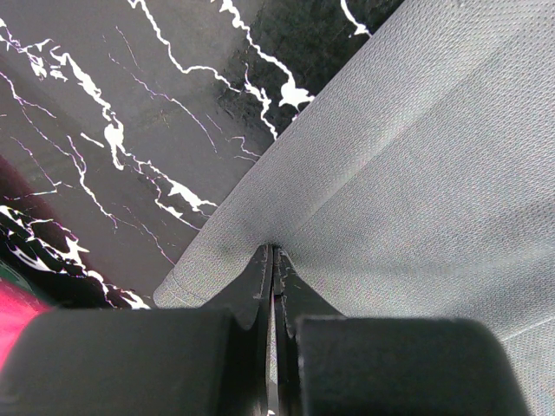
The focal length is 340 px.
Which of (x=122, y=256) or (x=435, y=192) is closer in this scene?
(x=435, y=192)

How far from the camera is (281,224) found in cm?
14.7

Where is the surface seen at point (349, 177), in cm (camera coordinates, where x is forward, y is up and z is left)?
(13.0, 1.3, -2.7)

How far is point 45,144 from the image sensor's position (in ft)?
0.513

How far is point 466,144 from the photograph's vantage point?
0.374ft

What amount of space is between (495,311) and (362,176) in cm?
8.4

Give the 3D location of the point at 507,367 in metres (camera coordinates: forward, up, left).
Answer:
(0.032, -0.015, -0.022)

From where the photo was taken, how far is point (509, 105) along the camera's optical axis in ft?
0.347

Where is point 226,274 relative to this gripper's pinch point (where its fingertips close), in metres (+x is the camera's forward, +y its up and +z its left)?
(0.019, -0.012, 0.024)

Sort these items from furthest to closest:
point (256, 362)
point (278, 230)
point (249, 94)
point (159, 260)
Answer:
1. point (159, 260)
2. point (278, 230)
3. point (249, 94)
4. point (256, 362)

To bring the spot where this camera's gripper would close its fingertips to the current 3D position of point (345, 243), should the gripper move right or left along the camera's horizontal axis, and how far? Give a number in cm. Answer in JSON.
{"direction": "right", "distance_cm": 3.1}

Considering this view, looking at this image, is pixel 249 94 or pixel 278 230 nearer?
pixel 249 94

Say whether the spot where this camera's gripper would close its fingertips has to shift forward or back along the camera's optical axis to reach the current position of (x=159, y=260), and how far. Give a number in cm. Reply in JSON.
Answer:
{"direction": "forward", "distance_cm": 2.6}

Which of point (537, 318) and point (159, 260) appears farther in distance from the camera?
point (159, 260)

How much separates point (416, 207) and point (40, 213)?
0.189 m

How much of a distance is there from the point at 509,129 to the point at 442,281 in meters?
0.066

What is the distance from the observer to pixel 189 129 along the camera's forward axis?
0.134 m

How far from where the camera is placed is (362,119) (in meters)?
0.117

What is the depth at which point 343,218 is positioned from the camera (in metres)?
0.140

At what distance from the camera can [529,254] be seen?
0.127 meters

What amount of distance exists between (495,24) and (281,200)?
3.55 inches

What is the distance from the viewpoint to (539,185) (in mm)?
113

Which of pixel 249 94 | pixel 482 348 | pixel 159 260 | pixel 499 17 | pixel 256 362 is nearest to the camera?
pixel 482 348

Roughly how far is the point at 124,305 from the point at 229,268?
8.2 cm

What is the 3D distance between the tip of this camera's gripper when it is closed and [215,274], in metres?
0.038

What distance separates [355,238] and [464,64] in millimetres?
74

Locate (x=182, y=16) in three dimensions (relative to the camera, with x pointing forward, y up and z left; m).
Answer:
(0.114, 0.066, 0.033)
